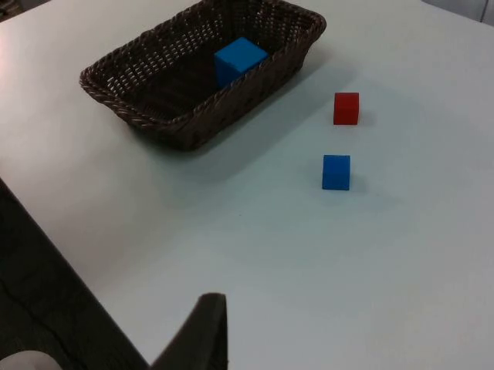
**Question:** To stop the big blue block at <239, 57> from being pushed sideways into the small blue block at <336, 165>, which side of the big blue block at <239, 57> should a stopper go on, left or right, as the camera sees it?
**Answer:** right

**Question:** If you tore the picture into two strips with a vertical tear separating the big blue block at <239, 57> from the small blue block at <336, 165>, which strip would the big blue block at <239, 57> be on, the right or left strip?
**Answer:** left

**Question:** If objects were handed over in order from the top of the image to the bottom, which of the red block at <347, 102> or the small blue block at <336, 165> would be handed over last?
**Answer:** the small blue block

